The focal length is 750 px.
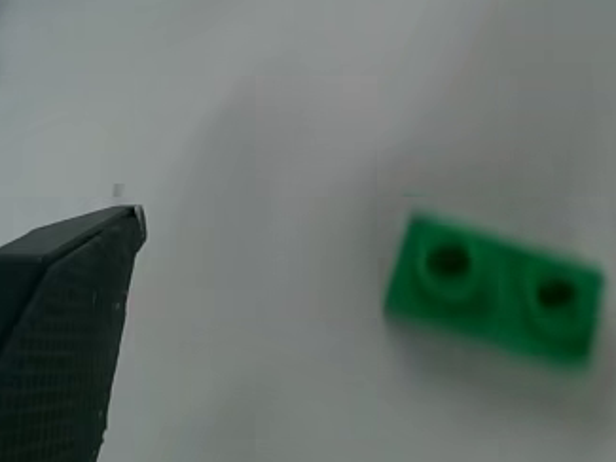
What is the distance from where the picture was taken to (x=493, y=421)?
0.365ft

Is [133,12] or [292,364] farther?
[133,12]

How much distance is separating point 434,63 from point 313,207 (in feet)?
0.12

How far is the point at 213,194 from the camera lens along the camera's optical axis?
12.6cm

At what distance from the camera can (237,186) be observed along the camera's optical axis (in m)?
0.13

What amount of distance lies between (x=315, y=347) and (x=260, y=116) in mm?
42

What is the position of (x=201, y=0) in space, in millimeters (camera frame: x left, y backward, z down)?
(20, -140, -44)

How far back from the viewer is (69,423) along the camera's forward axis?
0.262 ft

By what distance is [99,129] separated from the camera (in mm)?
132

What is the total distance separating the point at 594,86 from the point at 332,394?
2.77 inches

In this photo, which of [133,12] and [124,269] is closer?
[124,269]

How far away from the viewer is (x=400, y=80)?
132 millimetres

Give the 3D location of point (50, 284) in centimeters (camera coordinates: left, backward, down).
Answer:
(2.5, -7.5, 0.5)

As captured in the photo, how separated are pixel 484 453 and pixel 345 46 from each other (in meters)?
0.07

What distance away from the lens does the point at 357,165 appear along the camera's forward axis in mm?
127

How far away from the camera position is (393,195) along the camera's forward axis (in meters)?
0.12

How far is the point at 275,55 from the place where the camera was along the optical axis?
135 mm

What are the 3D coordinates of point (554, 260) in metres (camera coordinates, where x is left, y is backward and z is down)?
(-0.038, -0.113, 0.004)
